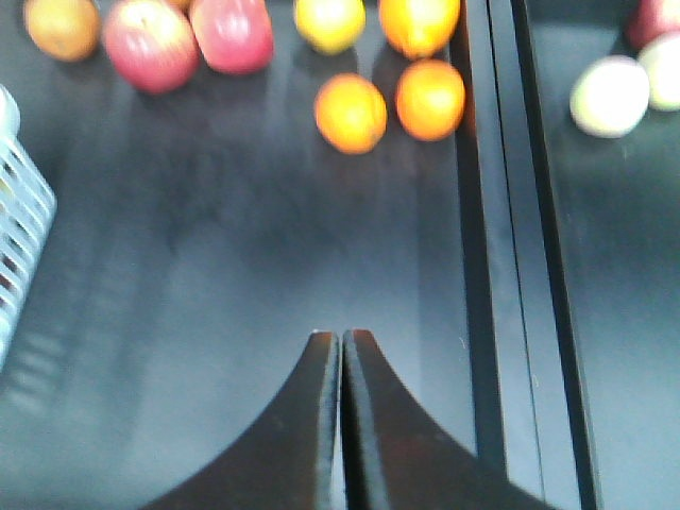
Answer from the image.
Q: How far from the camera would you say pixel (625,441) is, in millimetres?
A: 453 millimetres
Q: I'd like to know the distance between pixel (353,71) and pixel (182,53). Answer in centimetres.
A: 19.7 centimetres
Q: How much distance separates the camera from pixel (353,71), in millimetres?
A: 637 millimetres
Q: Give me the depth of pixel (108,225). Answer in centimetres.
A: 53.2 centimetres
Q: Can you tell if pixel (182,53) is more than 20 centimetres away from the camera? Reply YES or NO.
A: YES
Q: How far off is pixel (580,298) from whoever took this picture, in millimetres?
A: 511 millimetres
